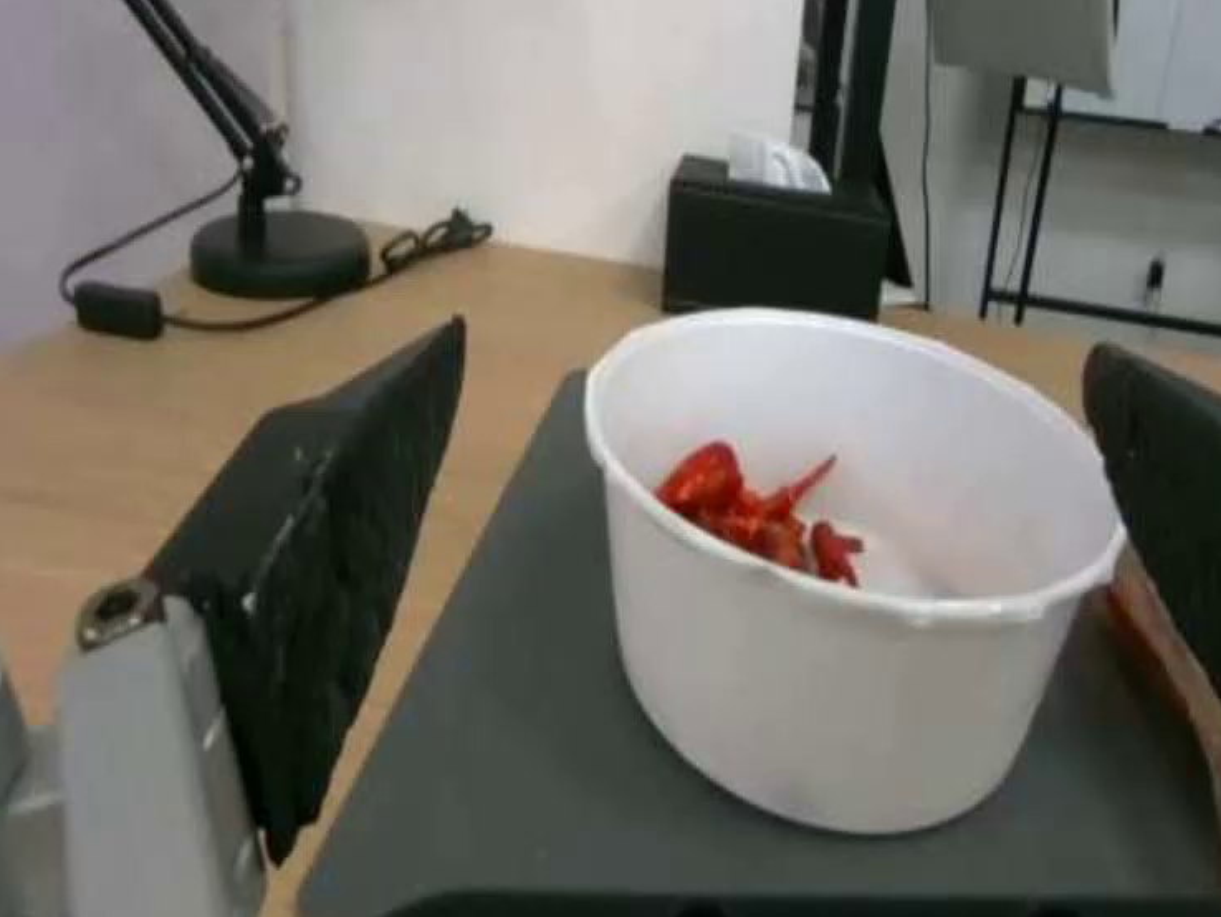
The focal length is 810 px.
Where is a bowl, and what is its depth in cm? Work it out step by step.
Pixel: (867, 709)
Edge pixels: (585, 435), (1047, 677)
Size in the image = √((1047 − 585)² + (677 − 435)²) = 522 px
Real size ≈ 17.8 cm
Distance from the camera = focal length × real size ÷ size in the image = 810 × 17.8 ÷ 522 = 27.6 cm
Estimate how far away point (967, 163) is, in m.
2.96
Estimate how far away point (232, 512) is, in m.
0.08
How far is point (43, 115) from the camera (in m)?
0.80
